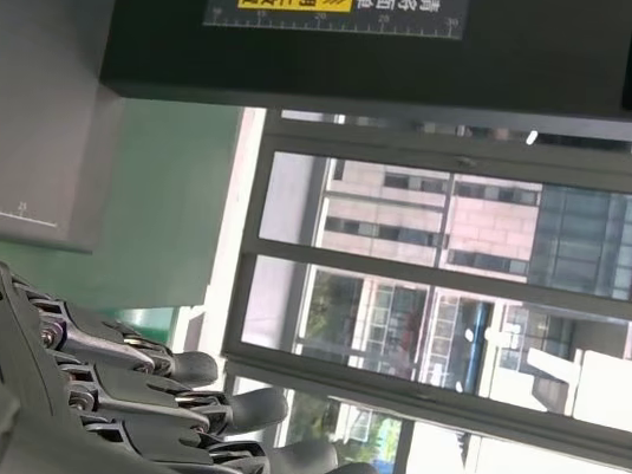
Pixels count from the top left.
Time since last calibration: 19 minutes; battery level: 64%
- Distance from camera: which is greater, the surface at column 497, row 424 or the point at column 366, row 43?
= surface at column 497, row 424
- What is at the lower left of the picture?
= Jointed robotic fingers
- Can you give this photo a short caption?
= Robot hand beside a sunny window
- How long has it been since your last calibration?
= 19 minutes
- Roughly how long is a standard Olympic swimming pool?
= An Olympic swimming pool is 50 metres long.
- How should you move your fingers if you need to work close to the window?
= Move slowly and keep the metal joints from knocking or scratching the glass.
